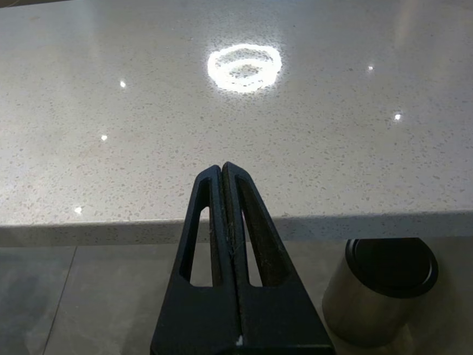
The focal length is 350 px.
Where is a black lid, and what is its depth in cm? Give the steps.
Position in the image: (391, 263)
Endpoints: (350, 269), (437, 267)
Apparent size = sqrt((437 - 350)^2 + (269 - 267)^2) = 87 px
Real size: about 19.7 cm
Distance from the camera = focal length * real size / apparent size = 350 * 19.7 / 87 = 79.3 cm
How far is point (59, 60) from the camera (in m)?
0.552
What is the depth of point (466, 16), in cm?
50.1
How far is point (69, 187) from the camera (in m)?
0.355
